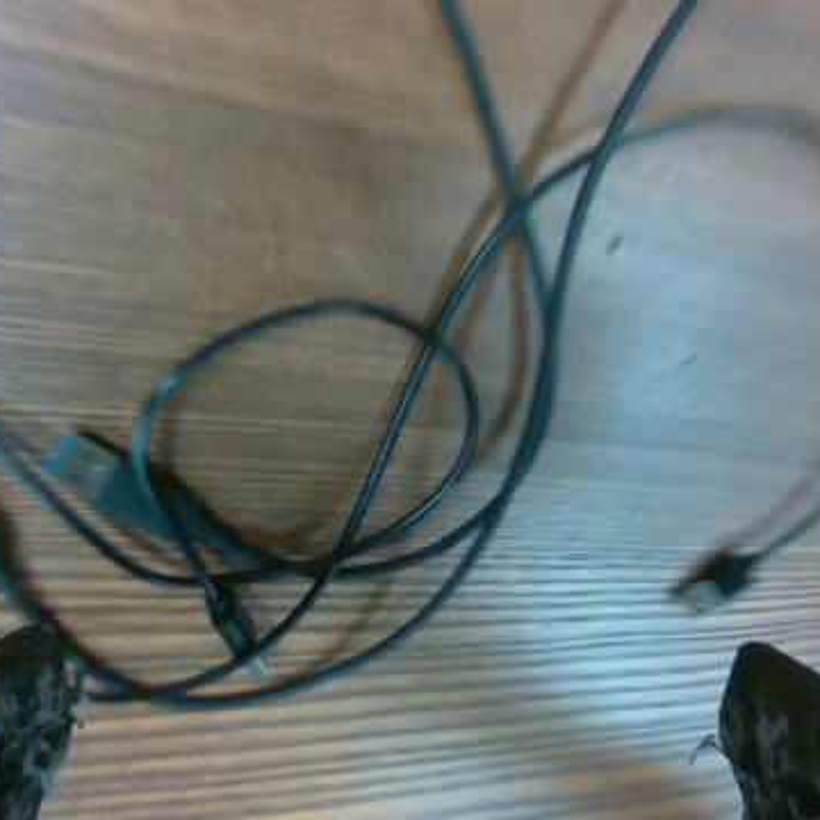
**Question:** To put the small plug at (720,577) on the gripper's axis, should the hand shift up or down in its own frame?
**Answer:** down

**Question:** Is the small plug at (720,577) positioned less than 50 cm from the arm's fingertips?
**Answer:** yes

